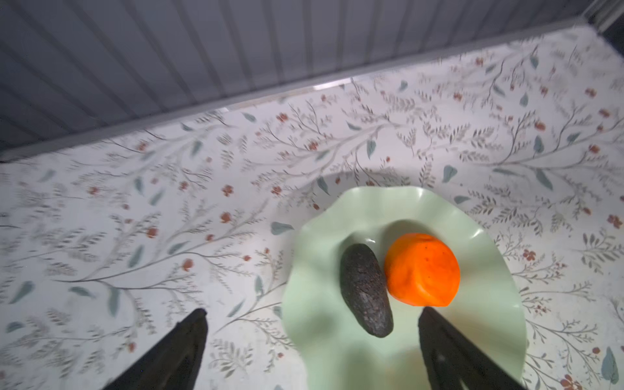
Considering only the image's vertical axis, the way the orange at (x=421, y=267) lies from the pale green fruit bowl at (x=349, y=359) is up.
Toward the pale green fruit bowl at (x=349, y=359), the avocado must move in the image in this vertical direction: down.
